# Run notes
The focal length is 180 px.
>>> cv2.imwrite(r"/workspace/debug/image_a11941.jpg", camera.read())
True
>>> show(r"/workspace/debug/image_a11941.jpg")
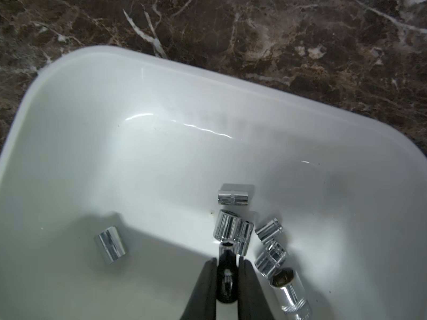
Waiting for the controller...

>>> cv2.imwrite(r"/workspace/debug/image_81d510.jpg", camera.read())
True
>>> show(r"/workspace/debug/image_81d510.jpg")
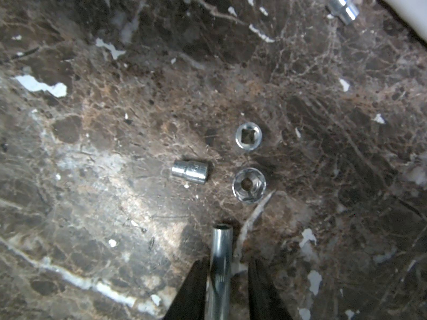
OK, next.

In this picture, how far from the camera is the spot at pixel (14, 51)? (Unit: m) roughly 0.113 m
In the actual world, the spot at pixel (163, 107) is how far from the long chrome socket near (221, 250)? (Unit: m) roughly 0.081 m
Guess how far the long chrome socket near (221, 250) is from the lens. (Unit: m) roughly 0.092 m
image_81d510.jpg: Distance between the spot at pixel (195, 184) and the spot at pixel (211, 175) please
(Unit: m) roughly 0.010 m
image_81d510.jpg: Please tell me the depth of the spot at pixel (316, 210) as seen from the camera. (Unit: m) roughly 0.101 m
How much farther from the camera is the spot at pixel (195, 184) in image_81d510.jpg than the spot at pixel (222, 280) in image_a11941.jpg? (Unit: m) 0.022 m
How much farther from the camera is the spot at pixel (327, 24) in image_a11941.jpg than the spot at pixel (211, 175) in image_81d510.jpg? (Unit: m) 0.062 m
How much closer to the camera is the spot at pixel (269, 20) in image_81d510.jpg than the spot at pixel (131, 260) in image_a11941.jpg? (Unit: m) 0.058 m
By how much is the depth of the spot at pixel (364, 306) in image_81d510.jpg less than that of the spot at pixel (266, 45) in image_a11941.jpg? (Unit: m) 0.075 m
